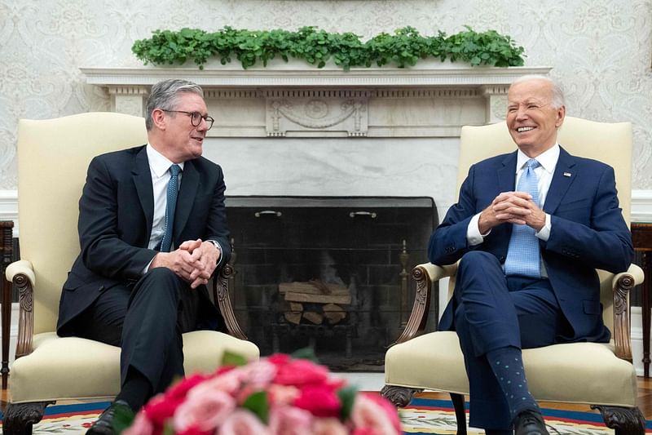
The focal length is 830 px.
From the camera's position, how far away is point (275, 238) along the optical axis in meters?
4.40

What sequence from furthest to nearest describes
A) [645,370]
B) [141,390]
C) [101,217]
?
1. [645,370]
2. [101,217]
3. [141,390]

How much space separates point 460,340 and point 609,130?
3.52ft

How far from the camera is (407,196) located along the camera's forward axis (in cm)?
450

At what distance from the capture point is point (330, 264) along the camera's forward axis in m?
4.42

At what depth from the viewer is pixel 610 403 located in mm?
2199

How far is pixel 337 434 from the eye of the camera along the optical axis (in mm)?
868

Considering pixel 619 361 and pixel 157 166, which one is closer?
pixel 619 361

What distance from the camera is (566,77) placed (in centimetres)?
452

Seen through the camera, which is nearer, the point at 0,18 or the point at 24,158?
the point at 24,158

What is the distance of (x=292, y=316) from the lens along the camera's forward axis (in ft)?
14.4

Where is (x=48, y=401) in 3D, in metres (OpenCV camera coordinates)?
(-0.74, 0.49, 2.21)

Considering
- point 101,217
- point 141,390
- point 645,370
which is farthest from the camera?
point 645,370

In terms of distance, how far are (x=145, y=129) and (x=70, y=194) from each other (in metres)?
0.36

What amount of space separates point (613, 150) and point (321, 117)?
6.18ft

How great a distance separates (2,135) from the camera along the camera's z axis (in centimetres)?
451

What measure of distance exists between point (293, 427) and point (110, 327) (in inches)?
65.9

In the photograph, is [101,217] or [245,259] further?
[245,259]

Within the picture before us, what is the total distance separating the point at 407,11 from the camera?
4543mm

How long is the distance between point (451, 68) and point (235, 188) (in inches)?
51.5

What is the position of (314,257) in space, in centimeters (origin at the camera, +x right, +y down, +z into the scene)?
(-6, 21, 441)

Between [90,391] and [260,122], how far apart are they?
246cm

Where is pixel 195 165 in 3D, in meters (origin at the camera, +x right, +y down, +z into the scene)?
(-0.44, -0.18, 2.80)
